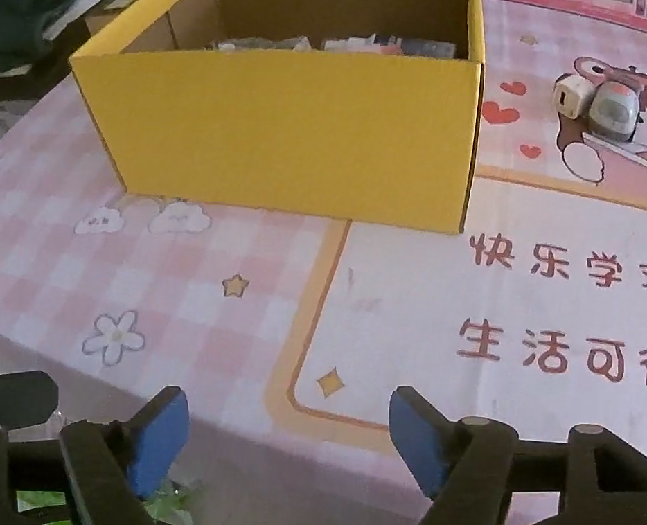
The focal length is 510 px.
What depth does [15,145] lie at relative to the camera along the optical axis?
43.3 centimetres

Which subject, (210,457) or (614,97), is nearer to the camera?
(210,457)

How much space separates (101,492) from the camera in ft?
0.219

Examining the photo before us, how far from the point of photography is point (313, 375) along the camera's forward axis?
261 mm

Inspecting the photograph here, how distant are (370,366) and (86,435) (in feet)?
0.623

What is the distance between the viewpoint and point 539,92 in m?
0.412

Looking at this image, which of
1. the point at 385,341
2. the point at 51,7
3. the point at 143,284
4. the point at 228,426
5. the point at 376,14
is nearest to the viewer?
the point at 228,426

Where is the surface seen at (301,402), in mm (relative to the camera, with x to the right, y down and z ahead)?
(-10, 70, 251)

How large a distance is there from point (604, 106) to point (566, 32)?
0.200 m

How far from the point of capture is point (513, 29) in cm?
49.5

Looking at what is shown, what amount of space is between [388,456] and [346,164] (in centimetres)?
15.9

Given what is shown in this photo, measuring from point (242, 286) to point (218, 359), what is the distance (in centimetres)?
4.9

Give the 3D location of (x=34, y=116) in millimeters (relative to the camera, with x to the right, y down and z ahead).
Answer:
(-297, -155, 462)

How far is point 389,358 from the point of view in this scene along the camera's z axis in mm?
263

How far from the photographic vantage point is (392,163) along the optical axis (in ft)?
0.923

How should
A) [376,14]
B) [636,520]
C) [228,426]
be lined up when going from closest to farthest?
[636,520] < [228,426] < [376,14]

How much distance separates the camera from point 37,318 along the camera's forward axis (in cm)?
29.5

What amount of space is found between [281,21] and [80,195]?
0.789 feet

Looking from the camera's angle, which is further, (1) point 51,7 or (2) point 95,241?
(1) point 51,7

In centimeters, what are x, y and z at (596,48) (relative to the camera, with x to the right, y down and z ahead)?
(29.7, -22.9, 46.8)

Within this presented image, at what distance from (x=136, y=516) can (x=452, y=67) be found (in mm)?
224

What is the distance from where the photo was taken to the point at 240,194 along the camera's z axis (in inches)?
13.08
